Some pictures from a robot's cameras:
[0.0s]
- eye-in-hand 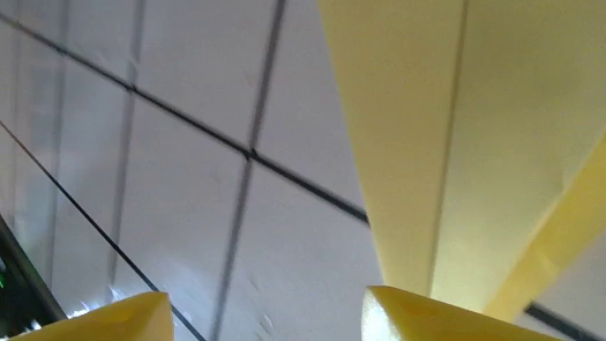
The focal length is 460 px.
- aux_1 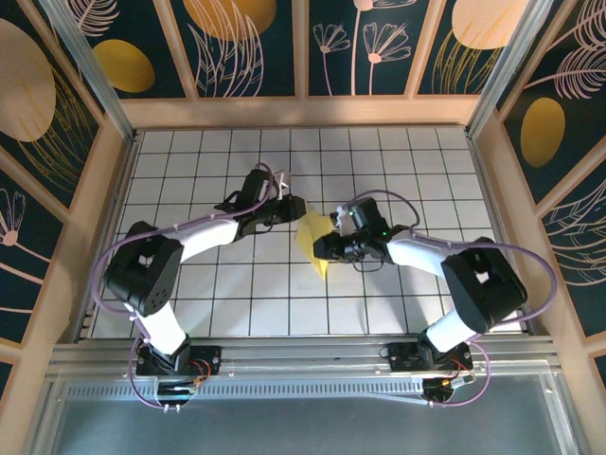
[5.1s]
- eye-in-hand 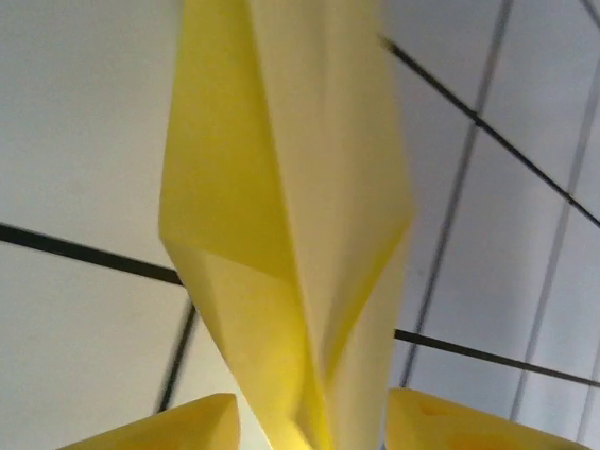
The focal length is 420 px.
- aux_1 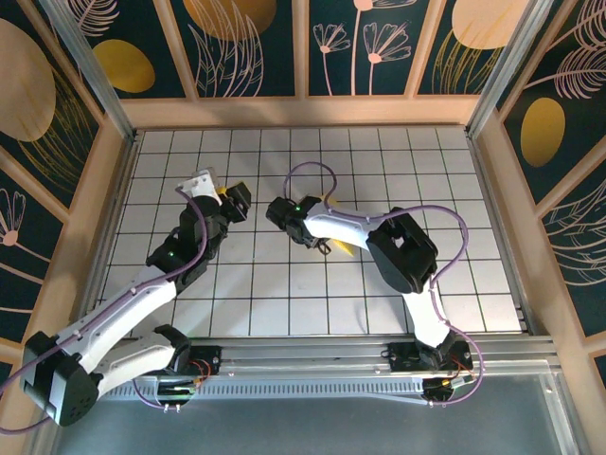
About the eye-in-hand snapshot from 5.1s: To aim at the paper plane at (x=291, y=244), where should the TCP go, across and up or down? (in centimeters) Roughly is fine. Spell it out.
one centimetre left, then two centimetres up
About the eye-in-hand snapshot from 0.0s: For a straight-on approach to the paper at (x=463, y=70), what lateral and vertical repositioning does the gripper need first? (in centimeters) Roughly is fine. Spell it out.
five centimetres right, then four centimetres up
